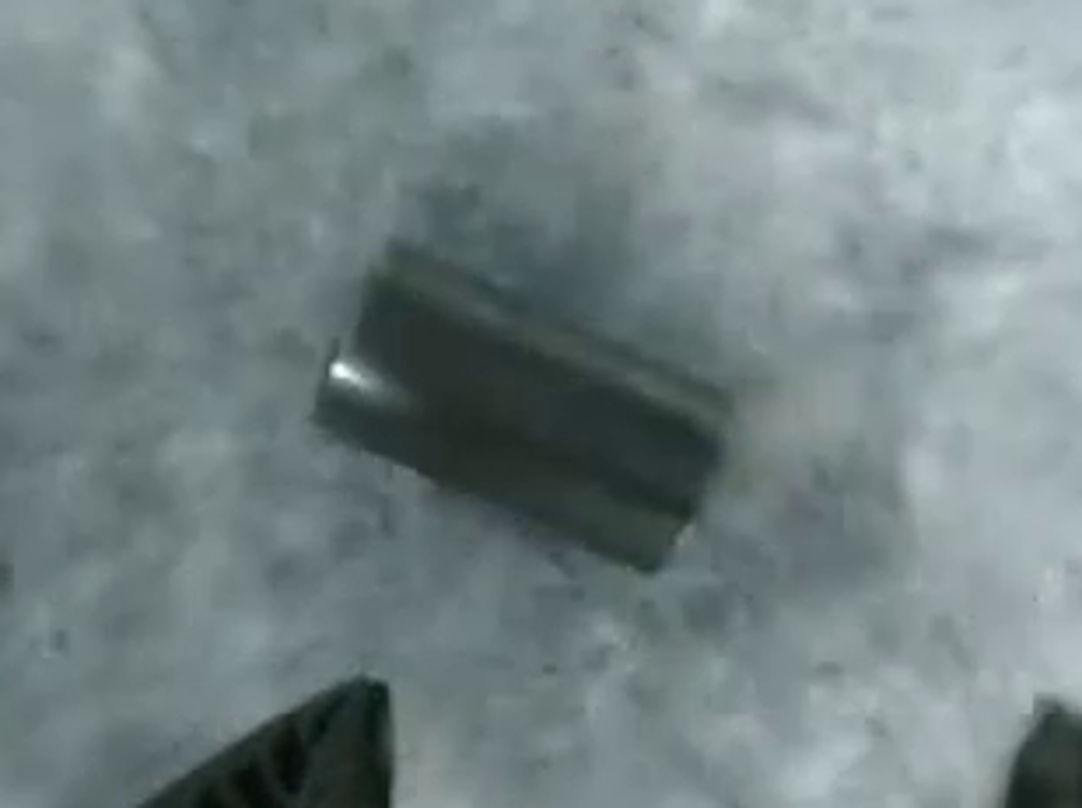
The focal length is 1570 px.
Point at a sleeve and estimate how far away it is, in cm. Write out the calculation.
Position in the image: (516, 410)
Endpoints: (348, 328), (705, 492)
Size in the image = sqrt((705 - 348)^2 + (492 - 328)^2) = 393 px
Physical size ≈ 3.5 cm
Depth = focal length * physical size / size in the image = 1570 * 3.5 / 393 = 14.0 cm
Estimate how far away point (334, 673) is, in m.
0.146
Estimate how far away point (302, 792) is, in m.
0.111
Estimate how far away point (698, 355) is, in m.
0.156
